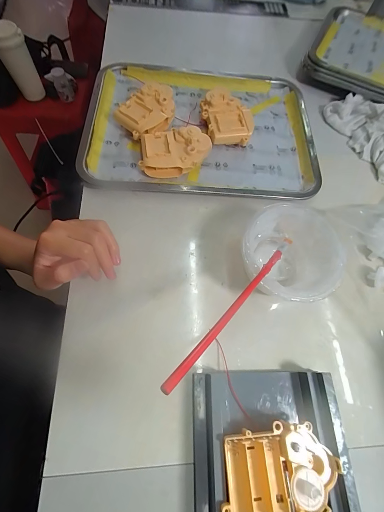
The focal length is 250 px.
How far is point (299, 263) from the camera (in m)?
0.268
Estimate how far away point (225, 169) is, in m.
0.374
